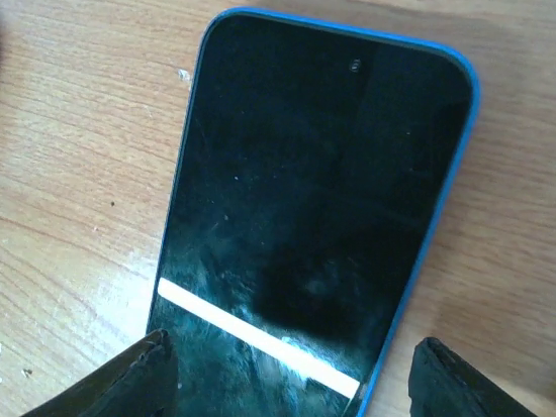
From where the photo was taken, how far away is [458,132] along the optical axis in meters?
0.084

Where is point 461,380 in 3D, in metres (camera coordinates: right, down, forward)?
(0.033, 0.031, 0.069)

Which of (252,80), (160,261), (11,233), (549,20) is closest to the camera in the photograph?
(549,20)

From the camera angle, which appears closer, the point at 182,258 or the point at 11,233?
the point at 182,258

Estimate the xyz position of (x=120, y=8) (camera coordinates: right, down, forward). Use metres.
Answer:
(-0.049, -0.063, 0.125)

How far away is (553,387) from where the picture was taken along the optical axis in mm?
90

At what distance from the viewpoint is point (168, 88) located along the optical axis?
0.122 m

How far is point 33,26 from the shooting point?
0.141m

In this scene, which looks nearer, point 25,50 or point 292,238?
point 292,238

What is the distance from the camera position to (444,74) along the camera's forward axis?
84mm

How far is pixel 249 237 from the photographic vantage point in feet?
0.358

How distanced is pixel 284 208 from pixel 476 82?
0.174 feet

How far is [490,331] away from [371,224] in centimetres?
3.9

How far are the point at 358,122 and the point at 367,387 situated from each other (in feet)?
0.221

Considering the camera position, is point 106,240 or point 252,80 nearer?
point 252,80

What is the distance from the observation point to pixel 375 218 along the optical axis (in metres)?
0.094

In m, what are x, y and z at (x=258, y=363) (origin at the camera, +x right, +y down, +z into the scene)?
(-0.006, 0.045, 0.113)

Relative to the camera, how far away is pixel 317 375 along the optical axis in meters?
0.106

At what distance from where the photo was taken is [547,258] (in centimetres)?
8.7

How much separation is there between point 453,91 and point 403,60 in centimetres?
1.3

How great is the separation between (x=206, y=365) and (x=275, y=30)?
9.7 cm

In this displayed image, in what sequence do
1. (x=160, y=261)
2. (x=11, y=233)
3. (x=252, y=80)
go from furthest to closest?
1. (x=11, y=233)
2. (x=160, y=261)
3. (x=252, y=80)
